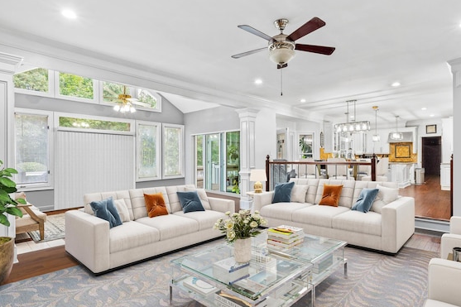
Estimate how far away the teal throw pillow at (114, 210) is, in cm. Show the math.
Endpoints: (107, 198), (119, 225)
Physical span ≈ 37.6 cm
Span in the image = √((119 - 107)² + (225 - 198)²) = 30 px
Focal length ≈ 270 px
Distance = focal length × physical span / span in the image = 270 × 37.6 / 30 = 338.4 cm
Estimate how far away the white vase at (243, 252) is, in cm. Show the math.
Endpoints: (242, 238), (242, 263)
Physical span ≈ 22.6 cm
Span in the image = 263 - 238 = 25 px
Distance = focal length × physical span / span in the image = 270 × 22.6 / 25 = 244.1 cm
